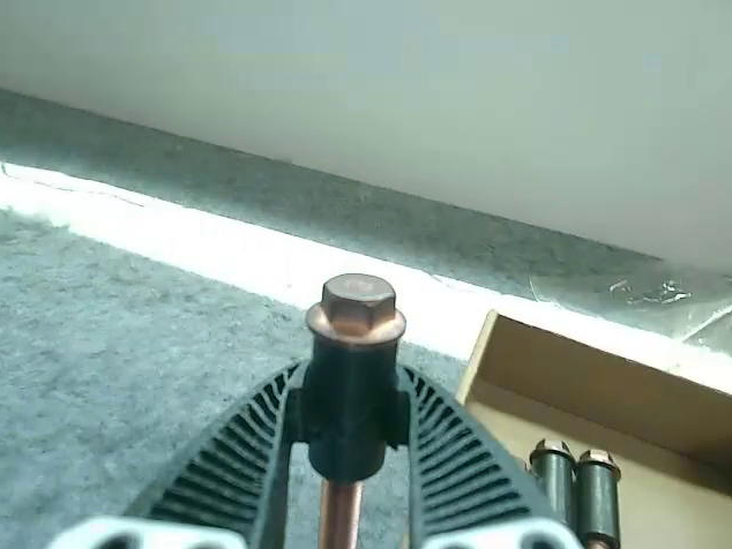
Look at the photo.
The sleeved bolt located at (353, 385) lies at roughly 107 mm from the camera.
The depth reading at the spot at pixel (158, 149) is 473 mm.
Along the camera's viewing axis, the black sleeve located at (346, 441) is 113 mm out.
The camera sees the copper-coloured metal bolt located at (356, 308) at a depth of 103 mm.
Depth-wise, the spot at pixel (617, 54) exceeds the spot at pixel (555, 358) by 110 mm.
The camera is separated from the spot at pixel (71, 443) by 230 mm.
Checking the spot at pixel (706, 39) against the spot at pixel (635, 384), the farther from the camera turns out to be the spot at pixel (706, 39).
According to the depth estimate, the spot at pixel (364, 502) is 226 mm from the camera.
